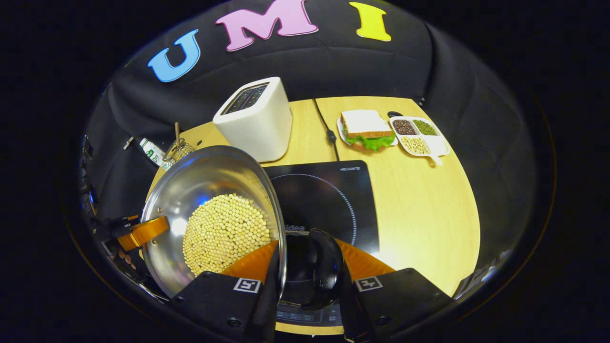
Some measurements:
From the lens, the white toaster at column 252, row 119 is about 247 mm away.
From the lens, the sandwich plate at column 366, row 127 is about 304 mm away.
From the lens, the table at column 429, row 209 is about 219 mm away.
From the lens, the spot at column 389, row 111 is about 402 mm away.
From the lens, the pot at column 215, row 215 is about 193 mm away.
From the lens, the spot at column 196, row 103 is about 562 mm away.
